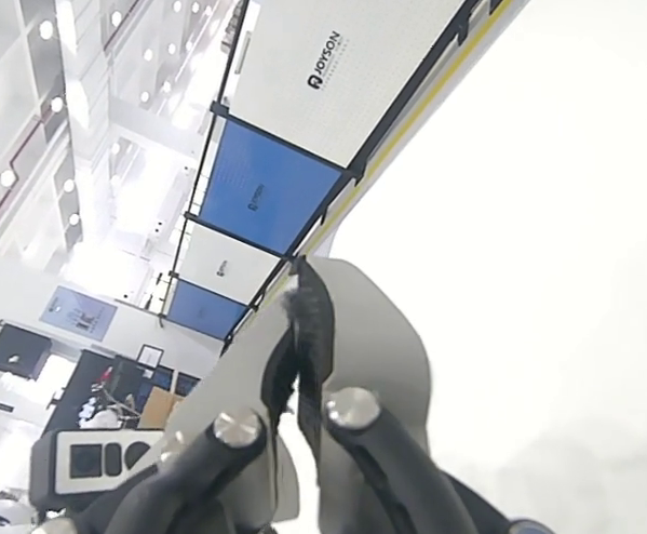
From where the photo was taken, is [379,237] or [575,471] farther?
[379,237]

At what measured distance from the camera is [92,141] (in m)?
6.995

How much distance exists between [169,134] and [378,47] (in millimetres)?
5202

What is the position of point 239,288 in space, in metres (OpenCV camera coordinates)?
(-0.768, 0.218, 4.587)

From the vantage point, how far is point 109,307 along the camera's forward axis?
5242 millimetres

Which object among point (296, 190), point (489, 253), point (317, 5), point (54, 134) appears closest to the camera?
point (489, 253)

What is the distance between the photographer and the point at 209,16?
24.464 ft

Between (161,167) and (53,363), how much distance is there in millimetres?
3159

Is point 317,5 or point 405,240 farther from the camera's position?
point 317,5

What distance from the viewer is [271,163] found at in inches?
129.15

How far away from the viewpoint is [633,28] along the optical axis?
28.5cm

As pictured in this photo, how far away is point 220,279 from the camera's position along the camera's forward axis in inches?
178.39

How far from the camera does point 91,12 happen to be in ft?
22.679

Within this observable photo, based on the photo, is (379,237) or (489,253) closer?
(489,253)

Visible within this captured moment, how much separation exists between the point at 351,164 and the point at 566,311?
3.010m

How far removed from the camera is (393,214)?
533 mm

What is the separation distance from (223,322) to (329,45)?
3339 mm

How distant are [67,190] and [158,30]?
105.03 inches

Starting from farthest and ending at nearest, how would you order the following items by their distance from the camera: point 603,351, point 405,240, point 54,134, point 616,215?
point 54,134 > point 405,240 > point 616,215 > point 603,351

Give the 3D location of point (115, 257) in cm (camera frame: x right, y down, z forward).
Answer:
(-290.8, -10.5, 679.1)

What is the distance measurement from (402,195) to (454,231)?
0.515ft

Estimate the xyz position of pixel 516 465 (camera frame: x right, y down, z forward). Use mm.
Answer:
(93, 95, 228)

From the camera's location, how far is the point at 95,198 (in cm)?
696.7
